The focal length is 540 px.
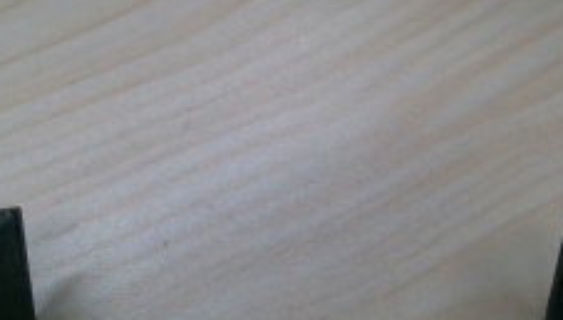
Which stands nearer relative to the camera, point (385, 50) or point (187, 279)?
point (187, 279)

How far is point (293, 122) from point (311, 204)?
0.065 feet

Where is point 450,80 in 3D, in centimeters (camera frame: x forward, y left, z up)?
(12.7, -3.8, 1.8)

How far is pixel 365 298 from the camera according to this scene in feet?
0.332

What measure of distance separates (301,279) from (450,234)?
3.1cm

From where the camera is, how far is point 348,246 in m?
0.106

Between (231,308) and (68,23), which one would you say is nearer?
(231,308)

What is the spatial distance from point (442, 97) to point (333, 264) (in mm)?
47

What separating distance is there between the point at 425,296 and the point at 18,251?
2.85 inches

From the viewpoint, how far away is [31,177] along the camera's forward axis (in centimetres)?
11.0

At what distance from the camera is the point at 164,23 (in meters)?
0.132

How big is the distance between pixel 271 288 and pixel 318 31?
64mm

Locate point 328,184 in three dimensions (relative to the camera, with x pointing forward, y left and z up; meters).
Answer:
(0.113, -0.010, -0.005)

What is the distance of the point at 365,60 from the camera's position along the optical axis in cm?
12.9

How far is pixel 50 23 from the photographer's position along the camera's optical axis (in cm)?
13.0

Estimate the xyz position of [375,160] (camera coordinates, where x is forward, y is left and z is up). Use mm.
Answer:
(116, -20, 0)

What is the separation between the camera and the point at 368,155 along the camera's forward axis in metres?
0.117

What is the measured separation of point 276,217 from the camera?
0.109 metres

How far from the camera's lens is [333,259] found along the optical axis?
10.5 centimetres

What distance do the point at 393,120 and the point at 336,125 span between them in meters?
0.013

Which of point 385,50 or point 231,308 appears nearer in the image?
point 231,308
